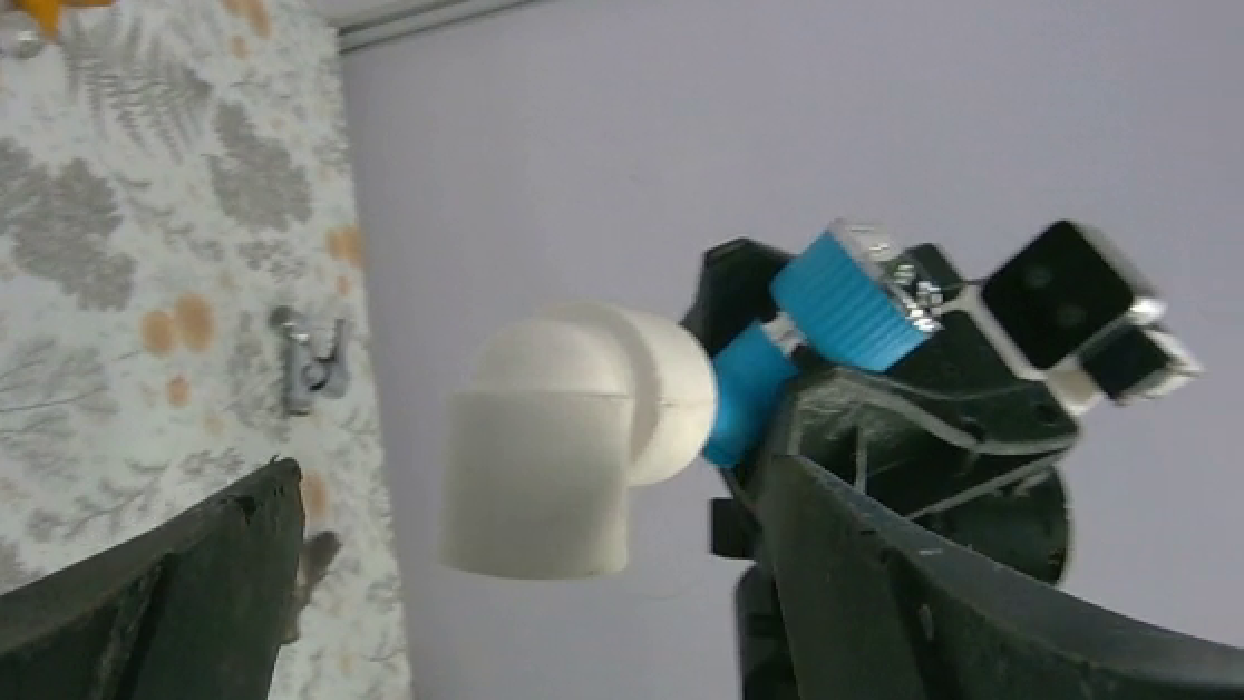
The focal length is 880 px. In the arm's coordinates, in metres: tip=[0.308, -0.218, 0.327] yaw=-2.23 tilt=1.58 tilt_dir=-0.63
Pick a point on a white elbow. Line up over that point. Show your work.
White elbow: at (565, 433)
Spot straight below the gripper: (532, 483)
Error right in the picture ≈ -0.009 m (as if seen from straight overhead; perspective puts the point's pixel right of the landing spot)
Error up in the picture ≈ 0.002 m
Picture right, in the arm's axes = (cos(yaw), sin(yaw)) = (cos(-2.23), sin(-2.23)) = (-0.612, -0.790)
Picture up, in the arm's axes = (-sin(yaw), cos(yaw)) = (0.790, -0.612)
Move = error right × picture right + error up × picture up = -0.009 × (-0.612, -0.790) + 0.002 × (0.790, -0.612) = (0.007, 0.006) m
Target = tip + move = (0.308, -0.218) + (0.007, 0.006) = (0.315, -0.212) m
Distance to move = √(0.007² + 0.006²) = 0.009 m
Lined up before moving (within 0.02 m)? 0.009 < 0.02, so yes
